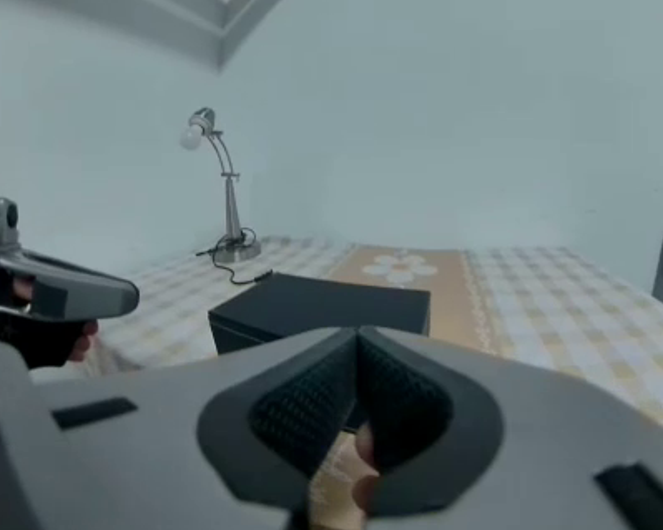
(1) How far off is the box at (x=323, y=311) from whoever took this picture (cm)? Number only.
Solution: 25.1
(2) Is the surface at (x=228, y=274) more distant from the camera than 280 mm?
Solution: yes
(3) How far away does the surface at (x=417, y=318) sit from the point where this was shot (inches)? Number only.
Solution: 8.8
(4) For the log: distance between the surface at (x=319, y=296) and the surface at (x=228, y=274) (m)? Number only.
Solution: 0.414
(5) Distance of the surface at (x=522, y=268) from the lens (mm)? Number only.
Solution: 495
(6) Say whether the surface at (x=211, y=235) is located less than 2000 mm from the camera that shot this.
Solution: yes
